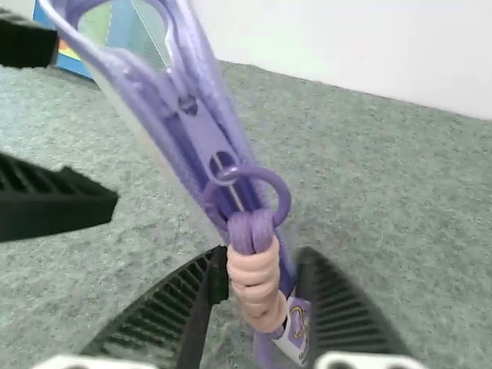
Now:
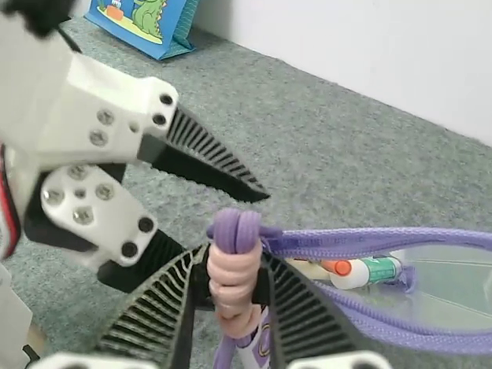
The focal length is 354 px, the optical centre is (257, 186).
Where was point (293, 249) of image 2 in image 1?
moved
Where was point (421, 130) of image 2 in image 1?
[428, 120]
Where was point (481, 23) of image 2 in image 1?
out of view
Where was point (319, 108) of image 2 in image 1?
[305, 112]
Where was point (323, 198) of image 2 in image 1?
[327, 224]
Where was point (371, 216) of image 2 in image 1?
[391, 239]
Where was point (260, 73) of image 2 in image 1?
[231, 84]
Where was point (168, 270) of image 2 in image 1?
on the gripper
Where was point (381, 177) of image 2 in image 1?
[393, 185]
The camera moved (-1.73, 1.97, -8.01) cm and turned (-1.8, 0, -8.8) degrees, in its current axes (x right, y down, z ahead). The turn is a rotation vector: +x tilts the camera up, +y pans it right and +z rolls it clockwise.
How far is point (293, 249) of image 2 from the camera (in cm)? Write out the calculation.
Same point in image 1: it moved, so can't triangulate
Estimated depth ≈ 12.5 cm
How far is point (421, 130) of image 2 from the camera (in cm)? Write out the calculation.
Same point in image 1: (428, 120)
Lens distortion: small
Corrected for the turn = (428, 120) rotated by (1.8, 0, 8.8) degrees = (438, 136)
Shift in x = 438 - 421 = 17 px
Pixels from centre = 438 - 257 = 181 px
Depth = (focal length · move right - pixels from centre · move ahead) / shift = (354 · (-1.73) - 181 · (-8.01)) / 17 = (-612.42 - (-1449.81)) / 17 = 837.39 / 17 = 49.3 cm
